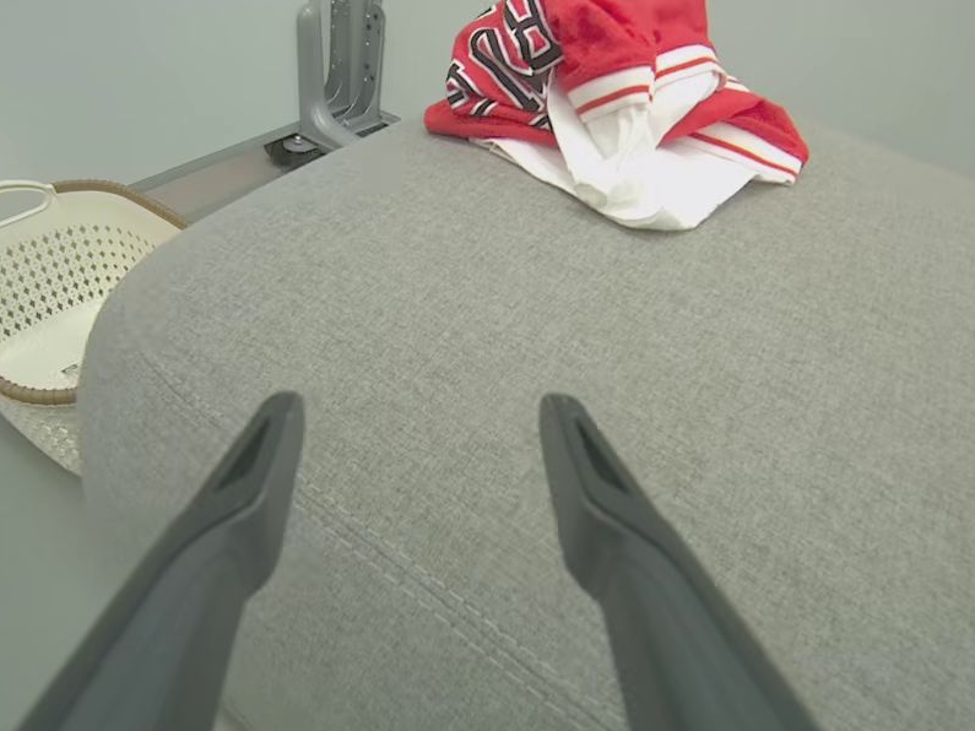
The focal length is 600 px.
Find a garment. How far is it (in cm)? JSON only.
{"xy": [594, 91], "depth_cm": 28.1}
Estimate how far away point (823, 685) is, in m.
0.158
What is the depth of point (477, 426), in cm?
20.8
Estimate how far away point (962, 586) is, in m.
0.171
